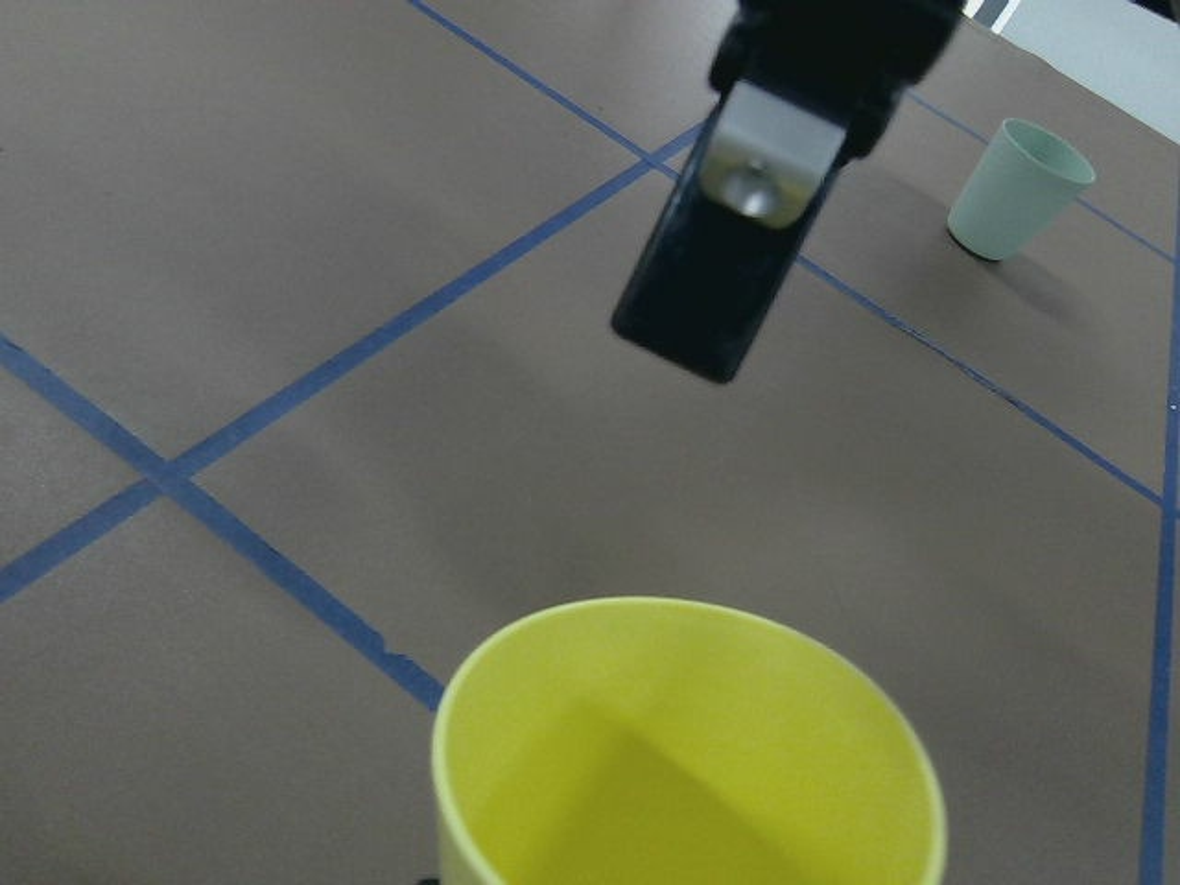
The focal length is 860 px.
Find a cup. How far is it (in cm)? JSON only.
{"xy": [637, 738], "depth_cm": 16.6}
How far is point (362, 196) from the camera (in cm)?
45.3
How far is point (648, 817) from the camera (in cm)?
16.6
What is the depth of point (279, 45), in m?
0.516
